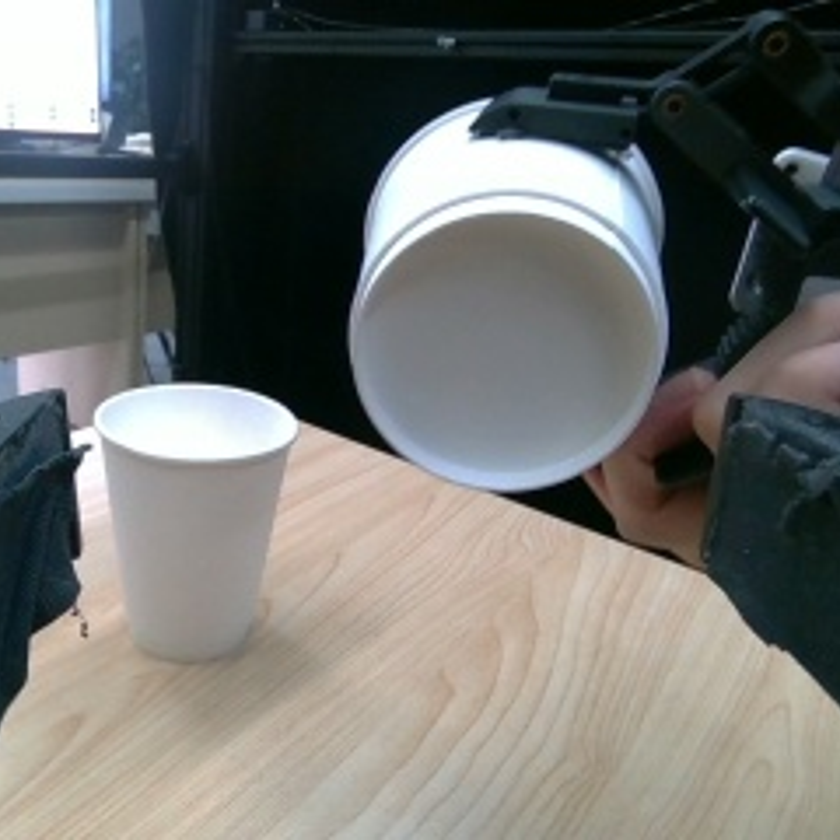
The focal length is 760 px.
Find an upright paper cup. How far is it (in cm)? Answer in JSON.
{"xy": [194, 516], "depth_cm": 31.3}
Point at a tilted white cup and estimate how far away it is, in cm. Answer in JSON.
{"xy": [512, 299], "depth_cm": 14.4}
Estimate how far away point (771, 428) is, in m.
0.087
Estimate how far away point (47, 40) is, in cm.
193.9
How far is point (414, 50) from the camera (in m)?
1.252
